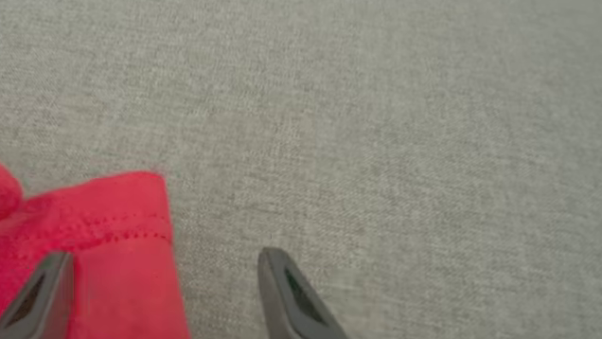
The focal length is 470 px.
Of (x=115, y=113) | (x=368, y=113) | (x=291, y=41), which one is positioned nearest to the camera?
(x=115, y=113)

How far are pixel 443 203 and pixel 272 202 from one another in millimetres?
51

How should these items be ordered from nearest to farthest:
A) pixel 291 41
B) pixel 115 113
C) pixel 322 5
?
1. pixel 115 113
2. pixel 291 41
3. pixel 322 5

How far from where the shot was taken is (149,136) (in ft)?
0.478

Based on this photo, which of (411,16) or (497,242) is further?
(411,16)

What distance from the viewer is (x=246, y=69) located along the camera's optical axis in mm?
178

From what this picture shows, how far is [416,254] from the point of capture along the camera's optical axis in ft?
0.453

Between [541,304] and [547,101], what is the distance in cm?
8.8

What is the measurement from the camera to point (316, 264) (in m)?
0.128

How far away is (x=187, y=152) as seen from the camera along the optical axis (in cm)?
14.5

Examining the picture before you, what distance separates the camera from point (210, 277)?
4.65 inches

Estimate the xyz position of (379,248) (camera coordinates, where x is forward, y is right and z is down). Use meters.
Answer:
(0.136, 0.021, 0.022)

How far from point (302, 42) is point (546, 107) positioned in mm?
90

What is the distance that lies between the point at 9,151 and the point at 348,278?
0.109 metres

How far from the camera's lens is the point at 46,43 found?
6.65 inches

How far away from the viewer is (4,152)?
0.426ft

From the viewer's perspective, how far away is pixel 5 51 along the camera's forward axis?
0.528 feet

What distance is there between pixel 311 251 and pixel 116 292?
2.20 inches

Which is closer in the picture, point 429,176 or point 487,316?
point 487,316

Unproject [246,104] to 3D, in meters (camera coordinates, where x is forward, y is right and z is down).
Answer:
(0.165, -0.019, -0.022)

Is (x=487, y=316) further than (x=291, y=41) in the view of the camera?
No

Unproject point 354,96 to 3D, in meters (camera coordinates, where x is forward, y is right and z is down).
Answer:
(0.178, 0.017, -0.025)

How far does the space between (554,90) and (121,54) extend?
161mm
